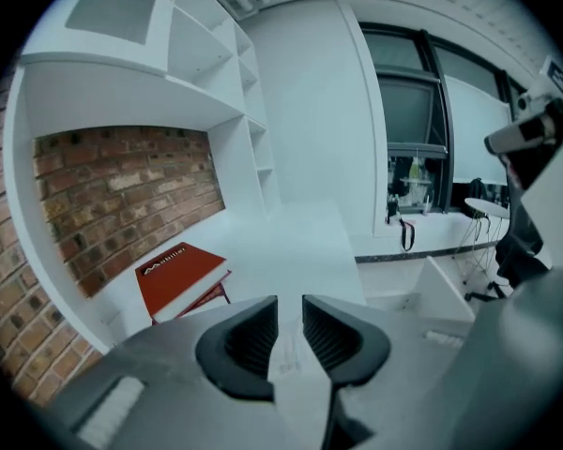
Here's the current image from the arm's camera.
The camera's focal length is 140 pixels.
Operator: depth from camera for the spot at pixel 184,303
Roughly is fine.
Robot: 20 centimeters.
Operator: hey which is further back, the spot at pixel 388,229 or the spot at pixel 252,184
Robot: The spot at pixel 388,229.
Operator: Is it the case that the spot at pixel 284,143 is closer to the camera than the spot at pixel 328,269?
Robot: No.
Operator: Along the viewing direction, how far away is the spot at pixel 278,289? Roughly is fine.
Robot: 29 centimeters.
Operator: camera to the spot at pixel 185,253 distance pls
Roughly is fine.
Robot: 32 centimeters.
